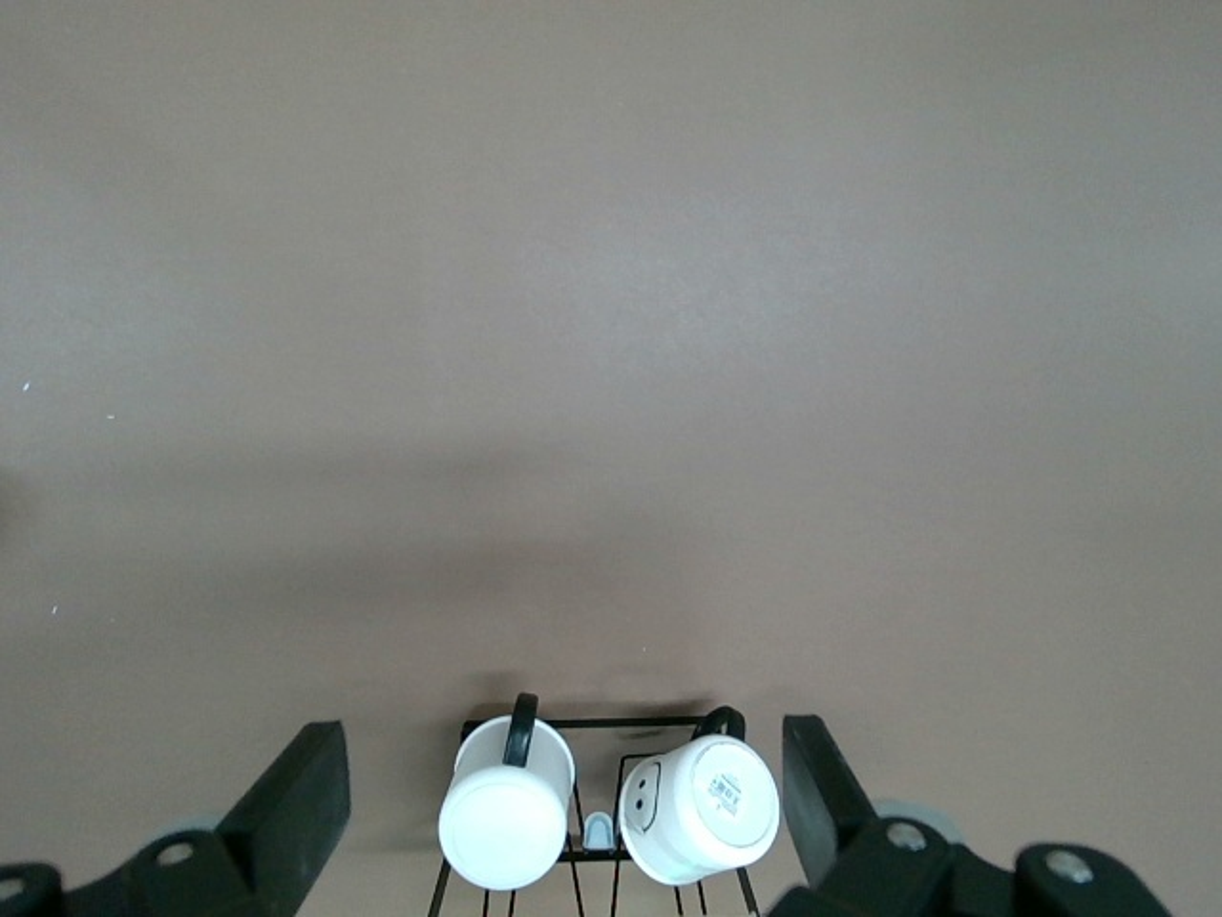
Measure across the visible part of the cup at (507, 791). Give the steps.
True size ≈ 8.3 cm
Edges: (453, 775), (568, 809)
Apparent size = √((568 − 453)² + (809 − 775)²) = 120 px
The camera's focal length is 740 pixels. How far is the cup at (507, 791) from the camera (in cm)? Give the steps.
Distance = focal length × true size / apparent size = 740 × 8.3 / 120 = 51.2 cm
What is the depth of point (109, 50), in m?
0.553
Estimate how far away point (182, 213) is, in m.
0.571
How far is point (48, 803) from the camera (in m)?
0.630
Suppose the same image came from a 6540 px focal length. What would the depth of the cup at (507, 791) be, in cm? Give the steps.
Distance = focal length × true size / apparent size = 6540 × 8.3 / 120 = 452.4 cm
